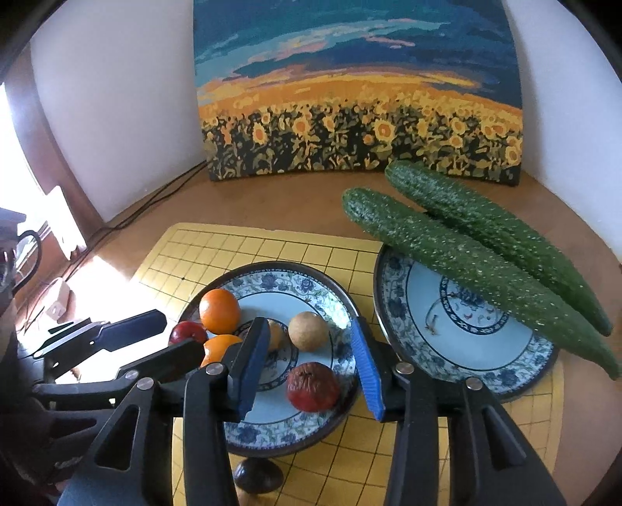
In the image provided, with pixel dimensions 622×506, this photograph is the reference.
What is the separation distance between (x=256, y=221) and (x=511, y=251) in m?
0.254

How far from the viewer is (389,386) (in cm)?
7.0

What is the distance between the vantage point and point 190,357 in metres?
0.112

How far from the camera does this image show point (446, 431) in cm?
10.4

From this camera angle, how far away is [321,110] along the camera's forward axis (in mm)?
267

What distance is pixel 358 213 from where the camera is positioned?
0.174 m

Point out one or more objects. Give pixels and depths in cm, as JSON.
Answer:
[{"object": "wrinkled red fruit", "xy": [312, 385], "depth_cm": 11.3}, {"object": "footed plate", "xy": [266, 436], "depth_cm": 11.6}]

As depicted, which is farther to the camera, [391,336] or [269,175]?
[269,175]

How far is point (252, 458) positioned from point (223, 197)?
31.1 centimetres

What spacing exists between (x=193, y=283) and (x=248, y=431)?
15.0 cm

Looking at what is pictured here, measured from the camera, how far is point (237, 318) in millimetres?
162

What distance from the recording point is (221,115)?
0.292 m

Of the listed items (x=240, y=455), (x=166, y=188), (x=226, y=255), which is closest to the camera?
(x=240, y=455)

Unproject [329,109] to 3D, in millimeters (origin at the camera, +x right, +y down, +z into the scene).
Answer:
(22, -197, 265)

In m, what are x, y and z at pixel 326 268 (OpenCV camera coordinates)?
(0.013, 0.006, 0.203)

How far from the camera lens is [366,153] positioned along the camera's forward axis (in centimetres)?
28.6

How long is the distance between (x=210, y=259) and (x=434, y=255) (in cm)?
20.7

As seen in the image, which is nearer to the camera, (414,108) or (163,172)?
(414,108)
